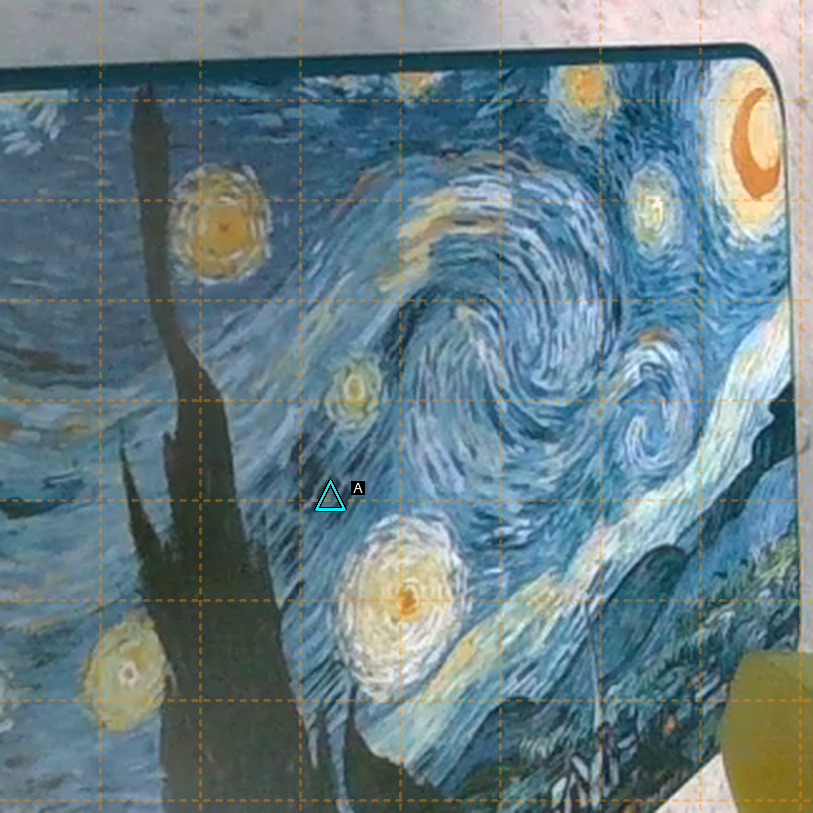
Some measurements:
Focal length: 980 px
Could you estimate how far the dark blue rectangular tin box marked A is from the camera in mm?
114 mm.

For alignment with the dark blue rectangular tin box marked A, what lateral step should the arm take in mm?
Right 4 mm.

